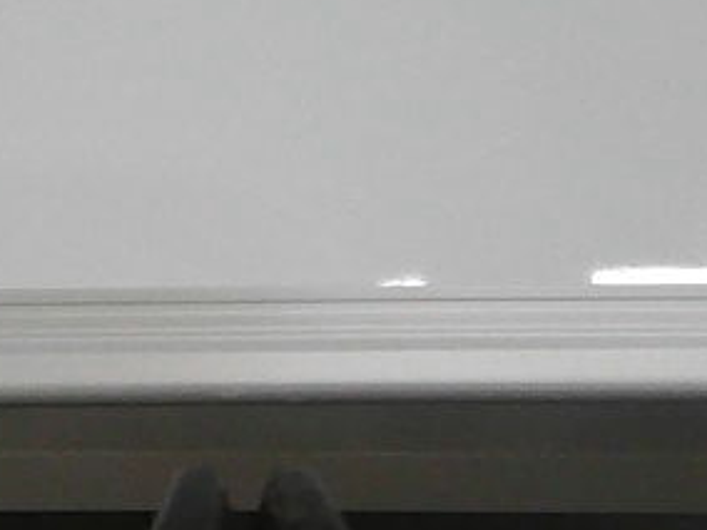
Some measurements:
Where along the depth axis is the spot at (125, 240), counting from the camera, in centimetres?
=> About 22 cm.
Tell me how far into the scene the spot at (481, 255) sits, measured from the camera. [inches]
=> Looks like 9 in.
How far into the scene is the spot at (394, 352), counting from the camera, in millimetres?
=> It's 219 mm away.
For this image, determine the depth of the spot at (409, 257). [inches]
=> About 9 in from the camera.
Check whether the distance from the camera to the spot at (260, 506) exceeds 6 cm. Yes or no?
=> yes
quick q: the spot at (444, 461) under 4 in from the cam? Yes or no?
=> no
